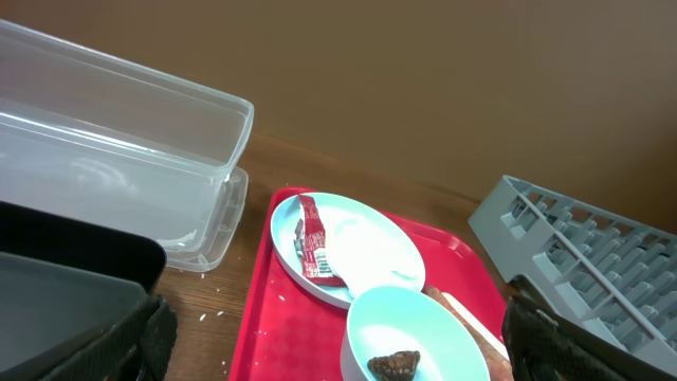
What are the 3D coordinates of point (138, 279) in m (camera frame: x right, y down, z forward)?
(-0.161, 0.070, 0.273)

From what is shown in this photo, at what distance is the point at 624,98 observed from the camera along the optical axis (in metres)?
0.60

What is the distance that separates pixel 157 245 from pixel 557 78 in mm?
645

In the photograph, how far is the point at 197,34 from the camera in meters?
0.52

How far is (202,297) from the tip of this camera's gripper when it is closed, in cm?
23.1

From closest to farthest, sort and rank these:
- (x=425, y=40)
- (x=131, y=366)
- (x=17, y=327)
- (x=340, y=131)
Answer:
1. (x=131, y=366)
2. (x=17, y=327)
3. (x=425, y=40)
4. (x=340, y=131)

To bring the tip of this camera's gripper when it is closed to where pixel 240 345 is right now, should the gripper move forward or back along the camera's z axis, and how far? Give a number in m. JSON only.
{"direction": "forward", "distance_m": 0.153}

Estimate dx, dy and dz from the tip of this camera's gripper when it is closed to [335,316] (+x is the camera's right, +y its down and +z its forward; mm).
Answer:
(-2, 83, 224)

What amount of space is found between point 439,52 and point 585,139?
1.117 ft

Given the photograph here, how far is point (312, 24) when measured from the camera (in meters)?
0.52

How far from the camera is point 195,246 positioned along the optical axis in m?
0.33

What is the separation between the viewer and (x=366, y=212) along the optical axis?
46.6 cm

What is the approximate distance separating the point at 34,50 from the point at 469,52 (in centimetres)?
56.9

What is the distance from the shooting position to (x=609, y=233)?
57.6 cm

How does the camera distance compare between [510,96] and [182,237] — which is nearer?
[182,237]

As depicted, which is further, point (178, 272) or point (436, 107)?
point (436, 107)

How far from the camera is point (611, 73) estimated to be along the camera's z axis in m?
0.58

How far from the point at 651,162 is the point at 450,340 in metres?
0.67

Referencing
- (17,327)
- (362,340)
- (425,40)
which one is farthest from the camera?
(425,40)

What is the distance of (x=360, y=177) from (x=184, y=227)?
328 mm

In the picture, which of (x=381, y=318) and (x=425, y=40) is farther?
(x=425, y=40)

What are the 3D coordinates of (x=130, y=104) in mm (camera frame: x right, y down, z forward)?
(-240, -101, 393)

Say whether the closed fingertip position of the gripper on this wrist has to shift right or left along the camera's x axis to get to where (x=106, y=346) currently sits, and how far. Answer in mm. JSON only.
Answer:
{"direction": "left", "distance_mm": 46}

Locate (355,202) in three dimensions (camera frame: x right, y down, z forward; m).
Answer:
(0.023, 0.015, 0.468)

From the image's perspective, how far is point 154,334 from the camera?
0.09m

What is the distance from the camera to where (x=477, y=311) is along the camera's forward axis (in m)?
0.40

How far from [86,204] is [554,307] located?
51.5 centimetres
